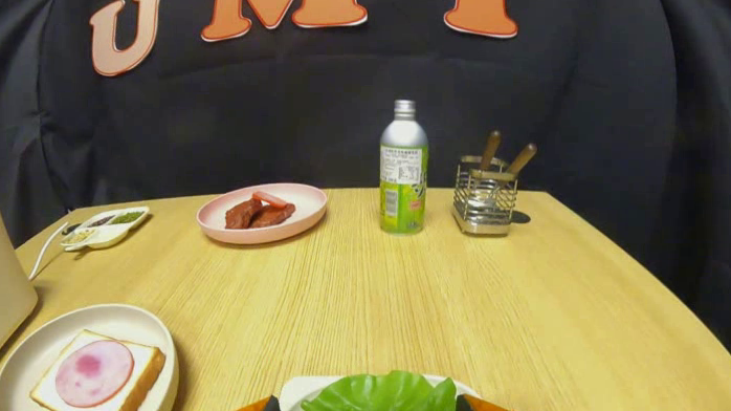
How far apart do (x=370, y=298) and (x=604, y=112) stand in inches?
27.85

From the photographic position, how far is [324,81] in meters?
0.714

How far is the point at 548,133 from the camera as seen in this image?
70.9cm

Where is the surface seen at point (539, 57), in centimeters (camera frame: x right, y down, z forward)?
(38.0, -40.5, 63.7)

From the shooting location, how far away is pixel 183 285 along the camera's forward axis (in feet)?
1.178

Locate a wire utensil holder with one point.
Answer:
(485, 193)

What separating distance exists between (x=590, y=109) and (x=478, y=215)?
0.480 meters

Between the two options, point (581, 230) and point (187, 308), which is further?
point (581, 230)

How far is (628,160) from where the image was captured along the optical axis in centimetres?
60.9

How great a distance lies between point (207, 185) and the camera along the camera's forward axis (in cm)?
83.4

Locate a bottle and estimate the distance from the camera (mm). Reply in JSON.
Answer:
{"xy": [402, 173], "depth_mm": 453}

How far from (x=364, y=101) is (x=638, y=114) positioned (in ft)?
2.037

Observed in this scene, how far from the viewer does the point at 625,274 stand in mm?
358

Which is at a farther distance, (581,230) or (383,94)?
(383,94)

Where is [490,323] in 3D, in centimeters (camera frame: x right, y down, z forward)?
(11.6, 12.0, 28.3)

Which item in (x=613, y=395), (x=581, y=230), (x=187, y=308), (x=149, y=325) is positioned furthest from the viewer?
(x=581, y=230)

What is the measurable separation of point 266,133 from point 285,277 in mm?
507

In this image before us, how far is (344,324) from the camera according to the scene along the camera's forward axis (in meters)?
0.292

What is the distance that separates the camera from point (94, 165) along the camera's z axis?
0.851 metres

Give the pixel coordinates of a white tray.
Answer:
[300,394]

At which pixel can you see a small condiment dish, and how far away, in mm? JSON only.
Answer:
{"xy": [107, 229], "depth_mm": 505}
